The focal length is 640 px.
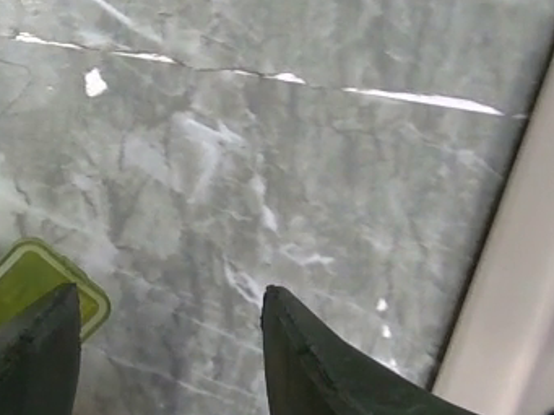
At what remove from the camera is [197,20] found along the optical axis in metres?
0.169

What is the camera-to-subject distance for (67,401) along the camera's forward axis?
0.419ft

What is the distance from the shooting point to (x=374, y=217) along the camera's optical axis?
0.212 meters

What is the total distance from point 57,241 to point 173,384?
0.058 m

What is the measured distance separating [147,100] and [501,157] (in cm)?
12.9

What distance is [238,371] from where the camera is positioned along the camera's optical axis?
20.1cm

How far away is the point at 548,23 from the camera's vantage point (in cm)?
22.8

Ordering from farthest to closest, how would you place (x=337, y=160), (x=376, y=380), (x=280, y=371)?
(x=337, y=160)
(x=280, y=371)
(x=376, y=380)

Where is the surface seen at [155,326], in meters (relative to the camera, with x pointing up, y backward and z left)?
(-0.035, -0.183, 0.036)

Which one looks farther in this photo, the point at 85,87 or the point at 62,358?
the point at 85,87

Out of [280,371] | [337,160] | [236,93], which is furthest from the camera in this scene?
[337,160]

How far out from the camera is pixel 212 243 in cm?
18.6

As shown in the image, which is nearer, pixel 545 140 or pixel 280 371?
pixel 280 371

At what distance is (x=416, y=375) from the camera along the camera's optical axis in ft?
0.778

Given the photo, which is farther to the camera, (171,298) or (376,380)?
(171,298)

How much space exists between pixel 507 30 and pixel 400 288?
0.301ft

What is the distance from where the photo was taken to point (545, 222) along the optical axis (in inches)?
8.59

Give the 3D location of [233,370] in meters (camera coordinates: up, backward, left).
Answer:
(-0.051, -0.200, 0.014)

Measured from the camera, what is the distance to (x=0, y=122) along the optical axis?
0.495ft

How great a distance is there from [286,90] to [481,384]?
0.119m

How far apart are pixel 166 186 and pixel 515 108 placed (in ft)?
0.415

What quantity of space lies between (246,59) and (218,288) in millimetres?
67

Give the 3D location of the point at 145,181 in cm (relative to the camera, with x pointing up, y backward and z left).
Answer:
(0.7, -17.2, 3.6)
